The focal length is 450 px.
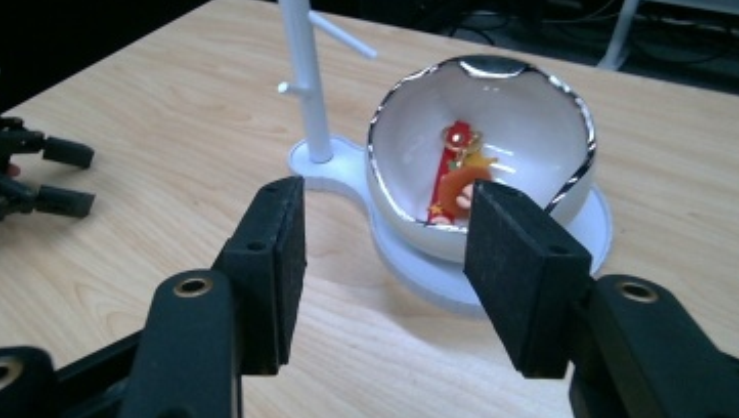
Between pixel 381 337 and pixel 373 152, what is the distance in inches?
4.54

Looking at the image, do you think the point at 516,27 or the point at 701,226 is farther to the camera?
the point at 516,27

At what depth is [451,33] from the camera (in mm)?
1846

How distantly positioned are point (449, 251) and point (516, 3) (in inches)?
67.07

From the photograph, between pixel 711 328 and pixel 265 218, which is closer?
pixel 265 218

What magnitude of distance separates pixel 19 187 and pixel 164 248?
12.1 centimetres

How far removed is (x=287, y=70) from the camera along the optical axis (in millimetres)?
515

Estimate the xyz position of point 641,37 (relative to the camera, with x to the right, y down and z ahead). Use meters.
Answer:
(1.030, -0.648, 1.702)

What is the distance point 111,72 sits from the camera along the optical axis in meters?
0.55

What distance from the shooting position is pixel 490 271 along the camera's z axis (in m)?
0.10

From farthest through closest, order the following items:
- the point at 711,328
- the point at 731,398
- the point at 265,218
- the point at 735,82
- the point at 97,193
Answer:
the point at 735,82 → the point at 97,193 → the point at 711,328 → the point at 265,218 → the point at 731,398

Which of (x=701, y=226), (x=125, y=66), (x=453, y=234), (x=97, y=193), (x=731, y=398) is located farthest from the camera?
(x=125, y=66)

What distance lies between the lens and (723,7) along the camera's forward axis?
131.3cm

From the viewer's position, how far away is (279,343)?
82 millimetres

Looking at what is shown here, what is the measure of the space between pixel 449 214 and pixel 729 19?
193.6 cm

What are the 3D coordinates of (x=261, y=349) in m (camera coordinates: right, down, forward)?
(-0.020, 0.026, 0.081)

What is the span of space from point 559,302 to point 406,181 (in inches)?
9.69

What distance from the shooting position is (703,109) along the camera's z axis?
16.04 inches

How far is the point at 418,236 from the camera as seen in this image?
260mm

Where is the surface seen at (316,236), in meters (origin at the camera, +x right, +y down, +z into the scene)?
(-0.041, 0.021, 0.340)

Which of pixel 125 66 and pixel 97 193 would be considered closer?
pixel 97 193

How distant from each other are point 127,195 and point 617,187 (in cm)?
41.2

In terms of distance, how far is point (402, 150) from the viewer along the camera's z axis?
32.3 cm
